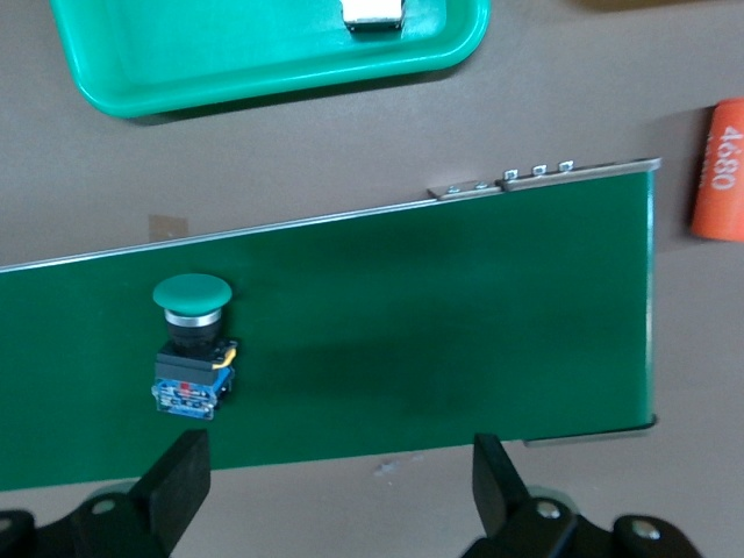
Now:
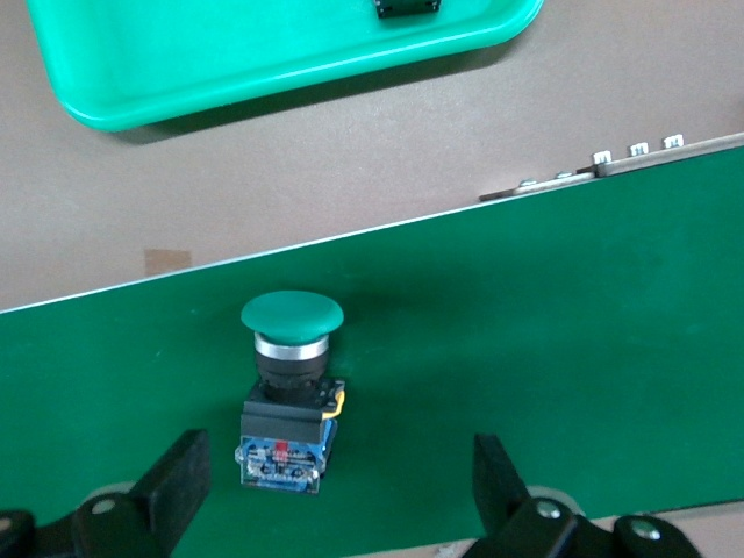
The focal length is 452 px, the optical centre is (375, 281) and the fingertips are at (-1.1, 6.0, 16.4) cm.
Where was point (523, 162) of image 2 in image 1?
[465, 162]
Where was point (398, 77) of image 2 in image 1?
[364, 86]
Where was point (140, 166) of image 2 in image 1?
[146, 145]
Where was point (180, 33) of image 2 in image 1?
[181, 32]
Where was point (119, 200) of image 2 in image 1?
[127, 172]
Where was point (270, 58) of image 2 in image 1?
[258, 60]
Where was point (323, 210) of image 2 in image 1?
[298, 192]
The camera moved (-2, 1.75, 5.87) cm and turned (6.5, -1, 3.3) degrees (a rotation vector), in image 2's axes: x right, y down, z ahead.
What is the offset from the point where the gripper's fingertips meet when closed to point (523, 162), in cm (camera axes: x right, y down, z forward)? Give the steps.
In image 1: (465, 162)
Lens distortion: small
Corrected for the turn = (465, 162) rotated by (-6.5, 1, -3.3) degrees = (466, 210)
Parallax in x = 466 - 523 = -57 px
Pixels from centre = 466 - 375 = 91 px
Depth = (focal length * move right - pixels from centre * move ahead) / parallax = (452 * (-2) - 91 * 5.87) / (-57) = (-904 - 534.17) / (-57) = -1438.17 / (-57) = 25.2 cm
Right of the camera = (x - centre x) * depth / focal length = (523 - 375) * 25.2 / 452 = 8.3 cm
Down from the camera = (y - centre y) * depth / focal length = (162 - 281) * 25.2 / 452 = -6.6 cm
From the fingertips = (right, down, depth) - fingertips = (8.3, -6.6, 25.2) - (-1.1, 6.0, 16.4) = (9.4, -12.6, 8.8) cm
Between the fingers? no
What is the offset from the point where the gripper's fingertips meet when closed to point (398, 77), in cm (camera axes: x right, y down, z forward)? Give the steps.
In image 1: (364, 86)
Lens distortion: small
Corrected for the turn = (364, 86) rotated by (-6.5, 1, -3.3) degrees = (363, 145)
Parallax in y = 145 - 77 = 68 px
Pixels from centre = 145 - 281 = -136 px
Depth = (focal length * move down - pixels from centre * move ahead) / parallax = (452 * 1.75 - (-136) * 5.87) / 68 = (791 - (-798.32)) / 68 = 1589.32 / 68 = 23.4 cm
Right of the camera = (x - centre x) * depth / focal length = (398 - 375) * 23.4 / 452 = 1.2 cm
Down from the camera = (y - centre y) * depth / focal length = (77 - 281) * 23.4 / 452 = -10.6 cm
From the fingertips = (right, down, depth) - fingertips = (1.2, -10.6, 23.4) - (-1.1, 6.0, 16.4) = (2.3, -16.6, 7.0) cm
Between the fingers? no
